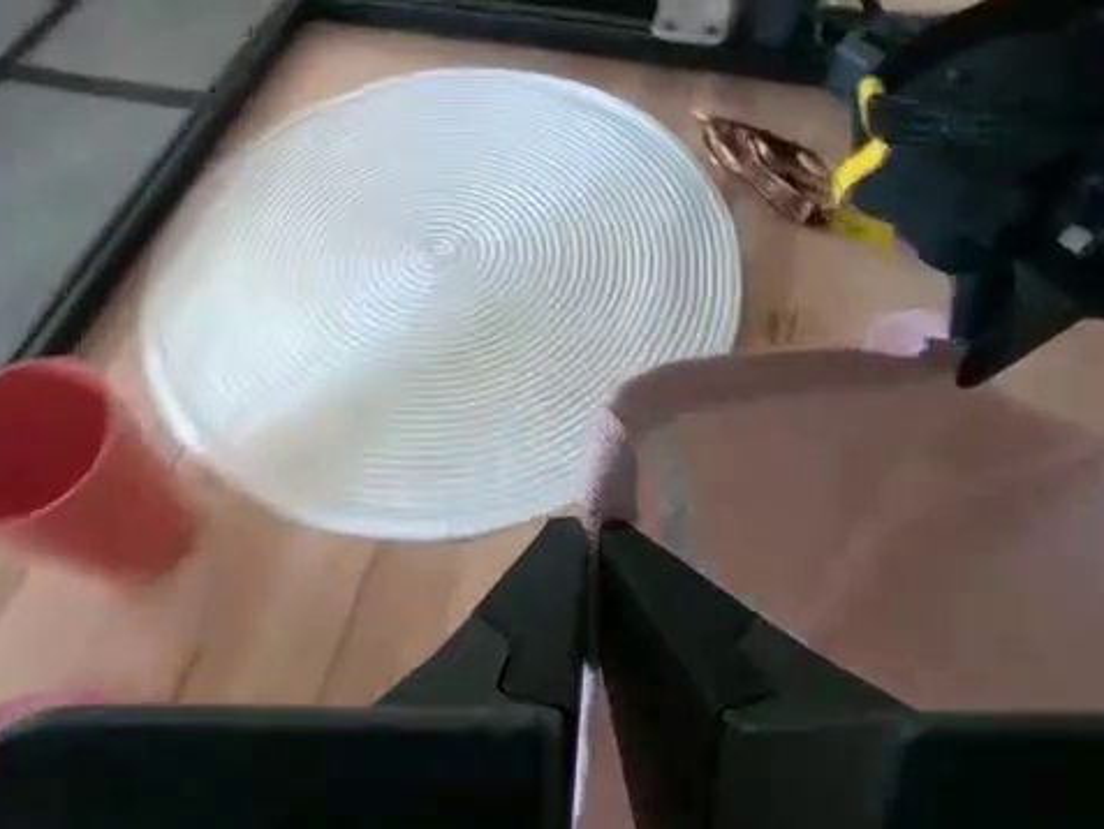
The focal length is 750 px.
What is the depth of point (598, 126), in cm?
52.8
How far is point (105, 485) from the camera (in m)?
0.30
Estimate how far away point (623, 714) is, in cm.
8.7
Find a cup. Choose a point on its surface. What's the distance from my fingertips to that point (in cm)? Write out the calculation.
Where the fingertips would meet: at (585, 555), depth ≈ 11.0 cm
Cup: at (45, 475), depth ≈ 34.8 cm
Ahead = object depth - fingertip depth = 34.8 - 11.0 = 23.8 cm
Right of the fingertips ≈ -23.0 cm
Down from the fingertips ≈ 0.5 cm
Total distance = √(ahead² + right² + down²) = √(23.8² + (-23.0)² + 0.5²) = 33.1 cm
